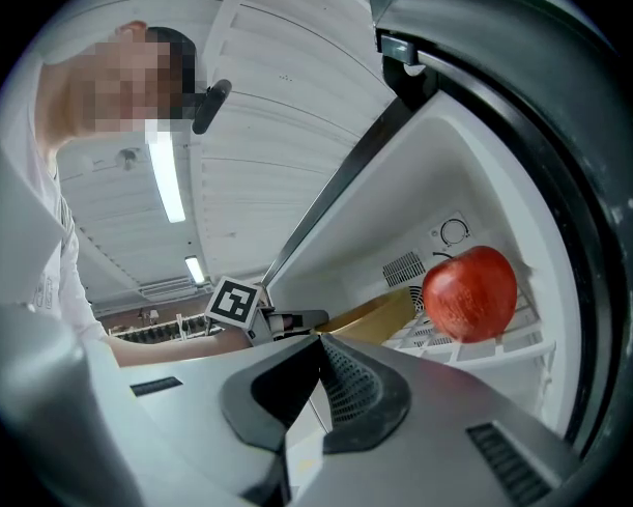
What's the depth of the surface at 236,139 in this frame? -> Roughly 52.3 inches.
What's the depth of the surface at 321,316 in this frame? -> Roughly 10.1 inches.
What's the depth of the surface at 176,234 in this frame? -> Roughly 80.1 inches.
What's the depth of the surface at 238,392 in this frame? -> Roughly 1.7 inches.
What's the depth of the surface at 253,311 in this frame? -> Roughly 7.9 inches.
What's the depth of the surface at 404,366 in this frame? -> Roughly 2.3 inches.
